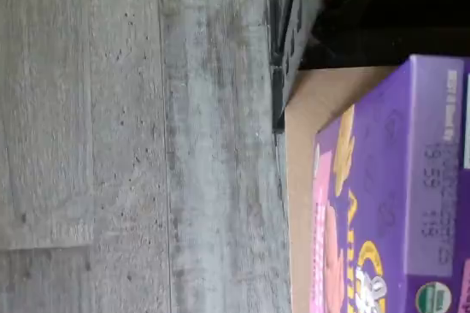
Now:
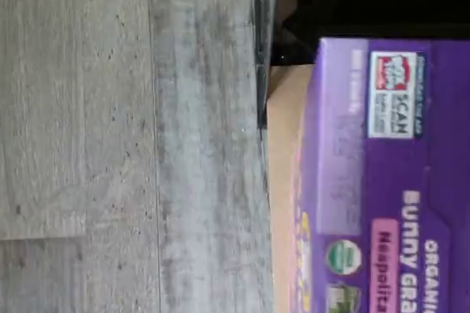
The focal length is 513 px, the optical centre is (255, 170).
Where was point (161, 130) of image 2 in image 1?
[171, 134]
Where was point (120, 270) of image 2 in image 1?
[130, 281]
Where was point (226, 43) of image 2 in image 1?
[240, 43]
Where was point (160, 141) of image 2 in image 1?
[170, 146]
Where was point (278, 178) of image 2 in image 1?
[297, 188]
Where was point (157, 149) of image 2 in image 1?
[168, 154]
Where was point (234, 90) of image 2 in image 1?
[248, 93]
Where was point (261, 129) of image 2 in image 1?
[276, 134]
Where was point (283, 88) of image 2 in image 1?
[302, 93]
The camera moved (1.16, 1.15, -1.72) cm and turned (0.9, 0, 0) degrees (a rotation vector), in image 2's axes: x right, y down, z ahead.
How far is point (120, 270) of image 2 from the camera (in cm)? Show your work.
Same point in image 1: (130, 281)
Lens distortion: small
Corrected for the turn = (130, 281) rotated by (-0.9, 0, 0) degrees = (130, 289)
Shift in y = 289 − 270 = 19 px
Pixels from centre = 289 − 170 = 119 px
Depth = (focal length × move down − pixels from centre × move ahead) / shift = (513 × 1.15 − 119 × (-1.72)) / 19 = (589.95 − (-204.68)) / 19 = 794.63 / 19 = 41.8 cm
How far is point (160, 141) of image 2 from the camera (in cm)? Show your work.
Same point in image 1: (170, 146)
Lens distortion: small
Corrected for the turn = (170, 146) rotated by (-0.9, 0, 0) degrees = (170, 154)
Shift in y = 154 − 141 = 13 px
Pixels from centre = 154 − 170 = -16 px
Depth = (focal length × move down − pixels from centre × move ahead) / shift = (513 × 1.15 − (-16) × (-1.72)) / 13 = (589.95 − 27.52) / 13 = 562.43 / 13 = 43.3 cm
